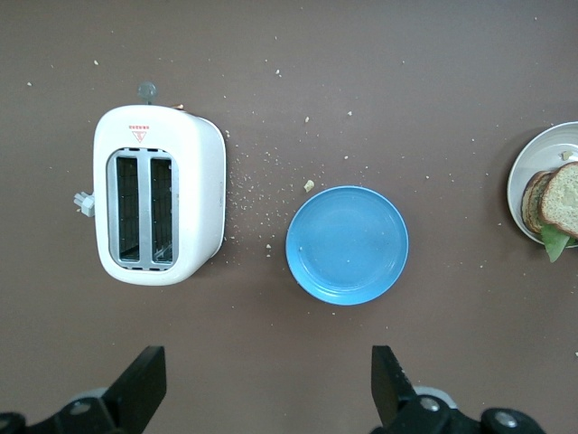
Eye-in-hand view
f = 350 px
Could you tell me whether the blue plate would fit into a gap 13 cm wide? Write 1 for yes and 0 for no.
0
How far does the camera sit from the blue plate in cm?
58.0 cm
